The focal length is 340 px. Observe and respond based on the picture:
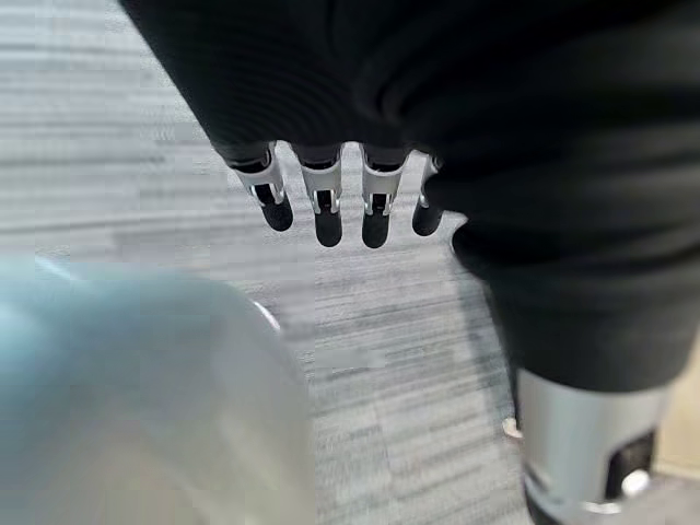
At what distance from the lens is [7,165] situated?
49.2 centimetres

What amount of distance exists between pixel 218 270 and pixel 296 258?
0.408 ft

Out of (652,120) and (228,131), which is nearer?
(652,120)

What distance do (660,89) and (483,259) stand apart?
0.107ft

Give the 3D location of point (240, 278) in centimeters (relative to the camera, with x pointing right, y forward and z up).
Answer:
(-18.6, 54.4, 0.7)

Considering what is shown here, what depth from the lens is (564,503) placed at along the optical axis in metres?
0.067

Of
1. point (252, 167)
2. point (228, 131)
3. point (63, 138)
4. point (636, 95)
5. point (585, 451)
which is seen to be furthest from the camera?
point (63, 138)

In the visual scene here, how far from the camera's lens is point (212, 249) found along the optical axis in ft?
1.770

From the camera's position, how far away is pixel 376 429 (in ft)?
1.846

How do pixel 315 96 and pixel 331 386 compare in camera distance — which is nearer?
pixel 315 96

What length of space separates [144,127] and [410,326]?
0.542 metres

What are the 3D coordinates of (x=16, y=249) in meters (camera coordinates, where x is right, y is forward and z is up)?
(-0.467, 0.467, 0.045)

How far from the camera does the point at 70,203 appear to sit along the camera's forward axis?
1.645ft

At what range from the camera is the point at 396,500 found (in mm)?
552

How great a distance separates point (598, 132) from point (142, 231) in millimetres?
593

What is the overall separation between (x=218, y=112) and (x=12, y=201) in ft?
2.013

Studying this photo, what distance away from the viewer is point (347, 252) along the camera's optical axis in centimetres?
60.5

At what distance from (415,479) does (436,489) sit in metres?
0.044

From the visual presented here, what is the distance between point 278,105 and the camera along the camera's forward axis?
0.245ft

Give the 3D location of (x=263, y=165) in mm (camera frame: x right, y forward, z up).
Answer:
(-35, 128, 44)

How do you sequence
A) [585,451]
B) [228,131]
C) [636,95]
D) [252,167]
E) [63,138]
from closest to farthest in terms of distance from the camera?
[636,95] → [585,451] → [228,131] → [252,167] → [63,138]

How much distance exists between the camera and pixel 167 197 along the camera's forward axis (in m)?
0.531

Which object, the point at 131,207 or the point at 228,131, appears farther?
the point at 131,207
